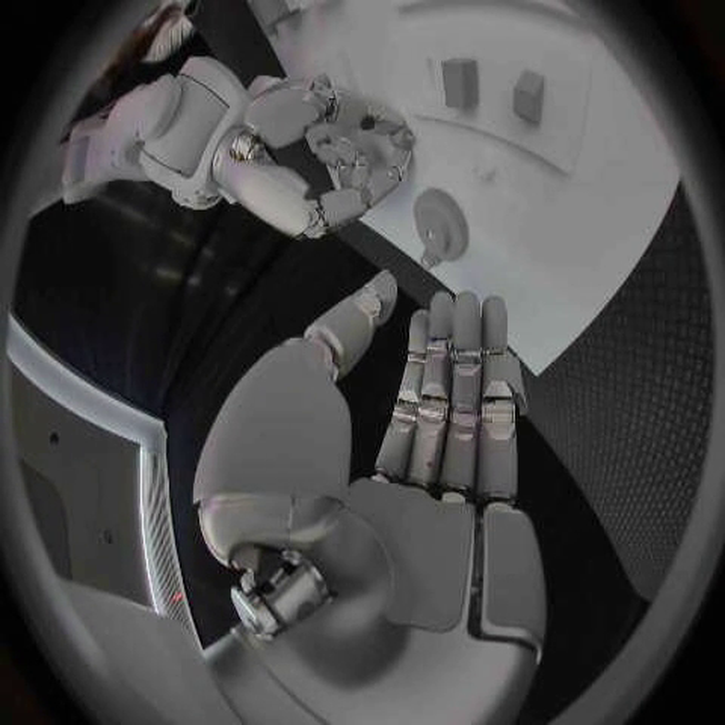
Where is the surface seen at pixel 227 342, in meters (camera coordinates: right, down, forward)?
(-0.790, -0.094, 1.003)

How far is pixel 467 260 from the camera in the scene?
0.566 ft

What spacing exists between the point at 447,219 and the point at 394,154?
2.68 inches

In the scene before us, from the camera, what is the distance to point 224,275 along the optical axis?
935 mm

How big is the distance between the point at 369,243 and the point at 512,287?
0.28 m

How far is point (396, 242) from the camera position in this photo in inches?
10.64

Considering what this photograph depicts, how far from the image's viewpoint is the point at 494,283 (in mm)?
158

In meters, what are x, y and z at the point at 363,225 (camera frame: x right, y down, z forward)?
(-0.004, -0.193, 0.328)

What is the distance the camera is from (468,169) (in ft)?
0.35

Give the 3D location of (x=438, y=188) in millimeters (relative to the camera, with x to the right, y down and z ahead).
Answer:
(62, -119, 142)

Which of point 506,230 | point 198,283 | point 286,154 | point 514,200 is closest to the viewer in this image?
point 514,200

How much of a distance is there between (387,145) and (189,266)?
3.910 ft

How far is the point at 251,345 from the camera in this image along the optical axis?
914 millimetres

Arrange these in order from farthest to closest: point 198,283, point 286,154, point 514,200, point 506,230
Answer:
1. point 198,283
2. point 286,154
3. point 506,230
4. point 514,200

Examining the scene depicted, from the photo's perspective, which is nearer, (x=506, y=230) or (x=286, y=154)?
(x=506, y=230)

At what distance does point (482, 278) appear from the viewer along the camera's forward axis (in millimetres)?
170

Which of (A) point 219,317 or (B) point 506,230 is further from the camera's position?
(A) point 219,317

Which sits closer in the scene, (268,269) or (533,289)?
(533,289)

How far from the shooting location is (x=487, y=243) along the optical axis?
0.455 ft

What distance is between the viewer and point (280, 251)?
3.429 ft

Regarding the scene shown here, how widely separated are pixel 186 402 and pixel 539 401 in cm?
162.0

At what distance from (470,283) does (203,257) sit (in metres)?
1.22

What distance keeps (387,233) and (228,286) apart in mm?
1095
